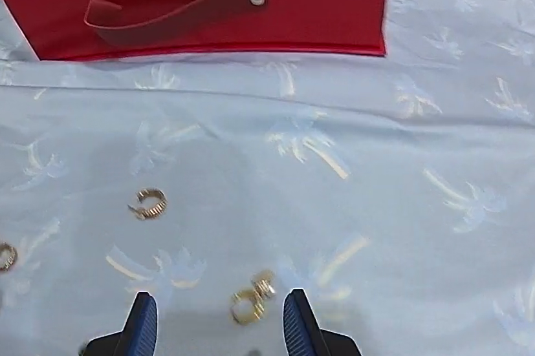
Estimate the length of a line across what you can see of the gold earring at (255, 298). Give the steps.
Physical span: about 2.4 cm
Edges: (233, 318), (272, 284)
Span in the image = sqrt((272 - 233)^2 + (318 - 284)^2) = 52 px
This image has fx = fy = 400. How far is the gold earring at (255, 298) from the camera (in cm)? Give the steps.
Distance from the camera = focal length * physical span / span in the image = 400 * 2.4 / 52 = 18.5 cm
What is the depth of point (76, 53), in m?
0.347
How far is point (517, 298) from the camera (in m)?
0.152
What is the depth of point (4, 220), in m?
0.232
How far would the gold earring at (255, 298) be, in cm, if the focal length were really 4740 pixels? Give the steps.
Distance from the camera = focal length * physical span / span in the image = 4740 * 2.4 / 52 = 218.8 cm
